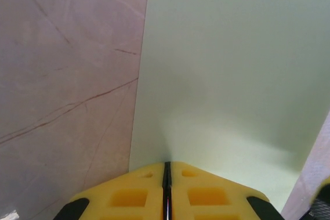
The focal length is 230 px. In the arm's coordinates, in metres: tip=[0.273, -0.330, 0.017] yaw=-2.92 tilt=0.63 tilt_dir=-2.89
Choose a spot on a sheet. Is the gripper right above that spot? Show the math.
Sheet: pixel (243, 51)
Spot straight below the gripper: (164, 171)
Error right in the image ≈ 0.038 m
Error up in the image ≈ 0.045 m
Image right, in the arm's axes = (cos(yaw), sin(yaw)) = (cos(-2.92), sin(-2.92)) = (-0.976, -0.220)
Image up, in the arm's axes = (-sin(yaw), cos(yaw)) = (0.220, -0.976)
Move = error right × image right + error up × image up = 0.038 × (-0.976, -0.220) + 0.045 × (0.220, -0.976) = (-0.027, -0.052) m
Target = tip + move = (0.273, -0.330) + (-0.027, -0.052) = (0.246, -0.382) m
Distance to move = √((-0.027)² + (-0.052)²) = 0.059 m
Lined up (within 0.02 m)? 0.059 ≥ 0.02, so no
